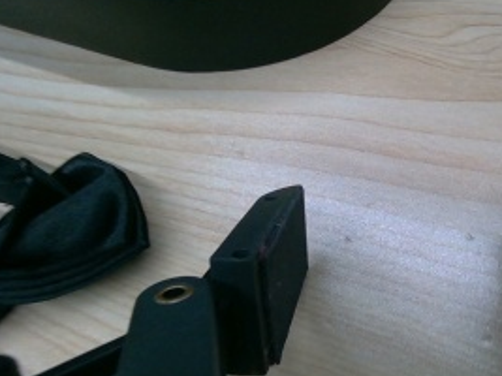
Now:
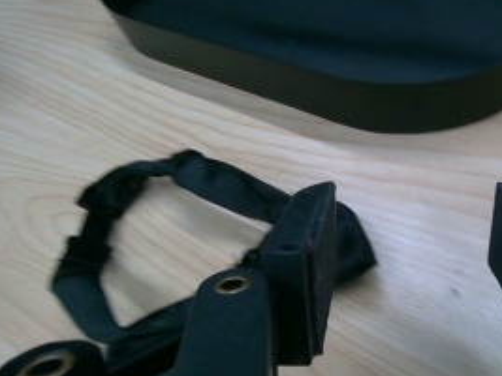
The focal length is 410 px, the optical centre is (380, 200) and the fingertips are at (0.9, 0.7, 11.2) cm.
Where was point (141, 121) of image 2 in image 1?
out of view
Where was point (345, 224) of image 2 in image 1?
[107, 191]
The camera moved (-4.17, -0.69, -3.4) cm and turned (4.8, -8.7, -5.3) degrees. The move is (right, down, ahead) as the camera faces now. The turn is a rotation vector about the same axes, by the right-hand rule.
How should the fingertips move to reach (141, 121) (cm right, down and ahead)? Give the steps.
In image 1: out of view, so can't triangulate
Depth ≈ 21.9 cm
Right of the camera ≈ -12.9 cm
Down from the camera ≈ -4.3 cm
Offset = (right, down, depth) − fingertips = (-12.9, -4.3, 21.9) − (0.9, 0.7, 11.2) = (-13.8, -5.0, 10.7) cm
Would closing now pinch that exact spot? no
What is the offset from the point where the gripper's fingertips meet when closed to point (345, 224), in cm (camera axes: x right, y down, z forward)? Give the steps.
In image 1: (107, 191)
Lens distortion: small
Corrected for the turn = (107, 191) rotated by (-4.8, 8.7, 5.3) degrees = (190, 204)
Shift in x = 190 − 345 = -155 px
Pixels from centre = 190 − 380 = -190 px
Depth = (focal length × move right − pixels from centre × move ahead) / shift = (410 × (-4.17) − (-190) × (-3.4)) / (-155) = (-1709.7 − 646) / (-155) = -2355.7 / (-155) = 15.2 cm
Right of the camera = (x − centre x) × depth / focal length = (345 − 380) × 15.2 / 410 = -1.3 cm
Down from the camera = (y − centre y) × depth / focal length = (224 − 200) × 15.2 / 410 = 0.9 cm
Offset = (right, down, depth) − fingertips = (-1.3, 0.9, 15.2) − (0.9, 0.7, 11.2) = (-2.2, 0.2, 4.0) cm
Would closing now pinch that exact spot? no
